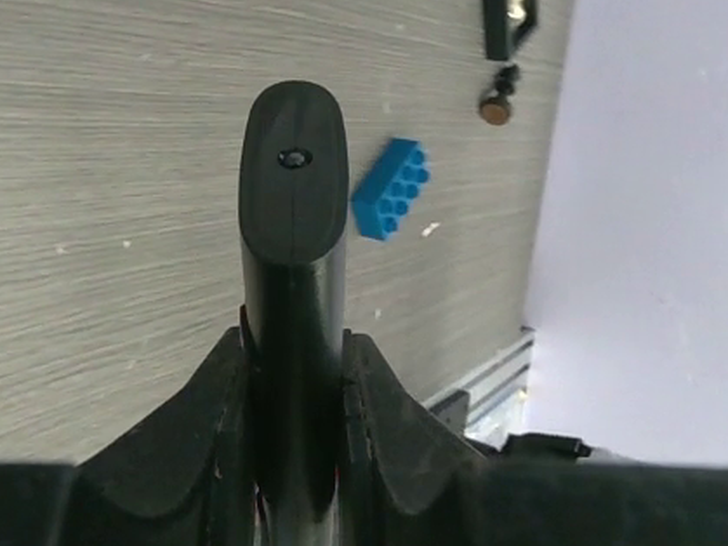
Query: Pixel (294, 301) is it farther from camera than pixel (685, 183)? Answer yes or no.
Result: No.
Query: Find the depth of pixel (713, 385). (in centimeters) Number only.
Result: 79.5
Query: Estimate the distance that separates pixel (513, 152) and pixel (589, 192). (in centimeters) Number only.
Result: 14.8
Query: Depth to pixel (513, 152), please. (in centimeters) Number only.
Result: 71.3
Query: how far past pixel (46, 204) is pixel (442, 240), depth-wise
(in centimeters) Number only.
Result: 33.7
